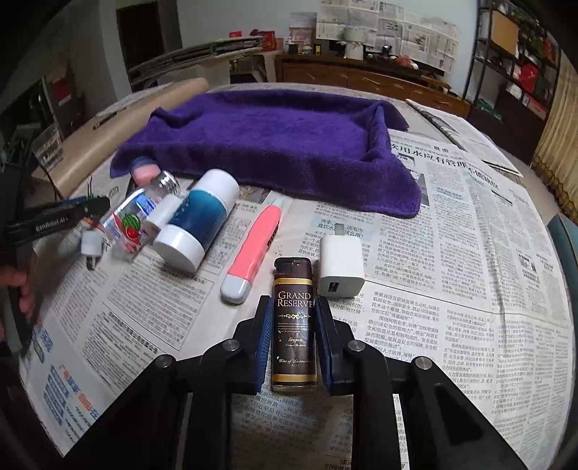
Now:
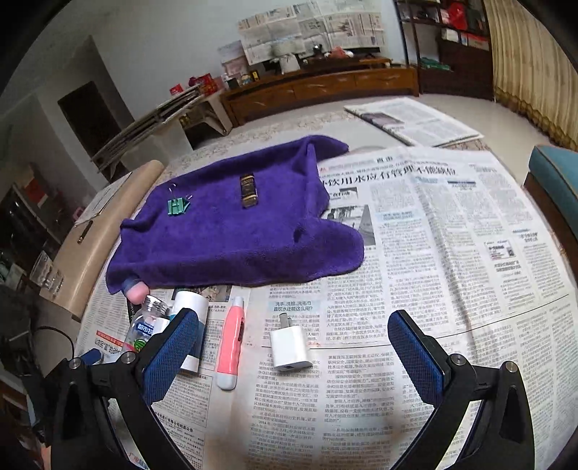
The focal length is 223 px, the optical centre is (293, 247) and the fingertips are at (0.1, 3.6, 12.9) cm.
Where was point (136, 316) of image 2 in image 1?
[139, 190]
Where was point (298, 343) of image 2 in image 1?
[358, 255]
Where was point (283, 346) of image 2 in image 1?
[339, 253]
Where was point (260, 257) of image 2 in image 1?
[326, 162]
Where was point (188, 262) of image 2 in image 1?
[236, 147]
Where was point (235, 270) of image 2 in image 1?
[287, 170]
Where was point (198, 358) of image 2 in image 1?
[204, 253]
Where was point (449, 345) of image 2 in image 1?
[485, 320]
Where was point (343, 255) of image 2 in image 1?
[402, 200]
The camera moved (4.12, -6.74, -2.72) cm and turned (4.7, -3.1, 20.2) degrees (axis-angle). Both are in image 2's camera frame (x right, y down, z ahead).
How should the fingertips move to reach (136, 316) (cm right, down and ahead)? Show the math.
In image 1: (139, 190)
Lens distortion: too large to triangulate
Estimated depth ≈ 19.2 cm
Right of the camera ≈ -17.2 cm
Down from the camera ≈ 7.6 cm
Offset = (right, down, depth) - fingertips = (-17.2, 7.6, 19.2) - (0.1, 3.6, 12.9) = (-17.3, 4.0, 6.3) cm
Is that point where the fingertips would close? no
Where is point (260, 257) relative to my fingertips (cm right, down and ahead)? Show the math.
In image 1: (326, 162)
Lens distortion: small
Without the rotation = (326, 162) rotated by (-4.7, 3.1, -20.2) degrees = (309, 174)
Disparity in y = 174 - 257 = -83 px
Pixels from centre = 174 - 247 = -73 px
Depth = (focal length * move down - pixels from centre * move ahead) / disparity = (223 * (-6.74) - (-73) * (-2.72)) / (-83) = (-1503.02 - 198.56) / (-83) = -1701.58 / (-83) = 20.5 cm
Right of the camera = (x - centre x) * depth / focal length = (260 - 293) * 20.5 / 223 = -3.0 cm
Down from the camera = (y - centre y) * depth / focal length = (257 - 247) * 20.5 / 223 = 0.9 cm
Offset = (right, down, depth) - fingertips = (-3.0, 0.9, 20.5) - (0.1, 3.6, 12.9) = (-3.1, -2.7, 7.6) cm
Is that point where the fingertips would close? no
